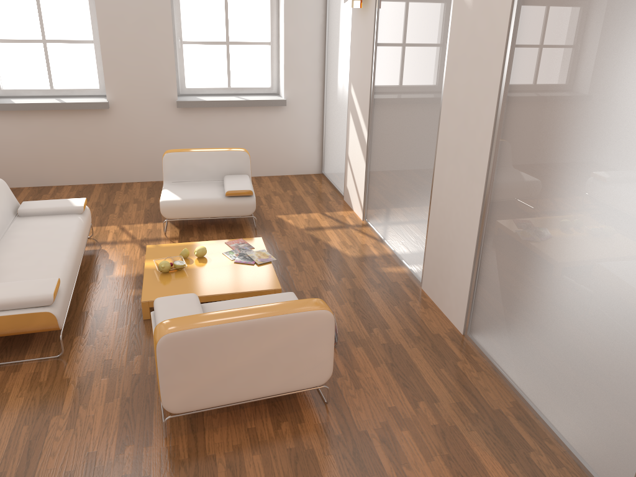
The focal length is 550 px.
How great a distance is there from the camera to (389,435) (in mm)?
2925

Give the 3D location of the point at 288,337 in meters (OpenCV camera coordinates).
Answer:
(-0.15, 0.51, 2.82)

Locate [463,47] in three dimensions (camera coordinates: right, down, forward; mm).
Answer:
(936, -1233, 3557)

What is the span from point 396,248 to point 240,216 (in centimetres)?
157

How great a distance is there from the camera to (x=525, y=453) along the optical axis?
111 inches

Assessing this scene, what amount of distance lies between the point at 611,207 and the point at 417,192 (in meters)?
2.10

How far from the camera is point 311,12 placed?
21.8 feet

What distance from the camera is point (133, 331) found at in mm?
3785

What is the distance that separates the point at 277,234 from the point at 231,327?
2.79 m

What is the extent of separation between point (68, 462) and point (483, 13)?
335 centimetres

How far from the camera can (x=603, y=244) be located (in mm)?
2504

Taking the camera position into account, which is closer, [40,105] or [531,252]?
[531,252]

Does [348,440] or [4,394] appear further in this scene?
[4,394]

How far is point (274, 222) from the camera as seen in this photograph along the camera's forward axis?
5.74 m

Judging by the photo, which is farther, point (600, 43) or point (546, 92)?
point (546, 92)

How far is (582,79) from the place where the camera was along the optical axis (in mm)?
2560

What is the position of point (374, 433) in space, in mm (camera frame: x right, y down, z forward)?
(299, 1037, 2935)

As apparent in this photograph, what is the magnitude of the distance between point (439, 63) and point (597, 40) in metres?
1.57

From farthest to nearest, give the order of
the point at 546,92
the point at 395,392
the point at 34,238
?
the point at 34,238 → the point at 395,392 → the point at 546,92

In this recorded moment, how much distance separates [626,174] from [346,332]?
2.08 meters

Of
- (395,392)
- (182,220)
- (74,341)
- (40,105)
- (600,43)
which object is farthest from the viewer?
(40,105)

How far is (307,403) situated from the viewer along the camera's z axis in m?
3.14

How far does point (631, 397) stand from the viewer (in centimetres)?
240
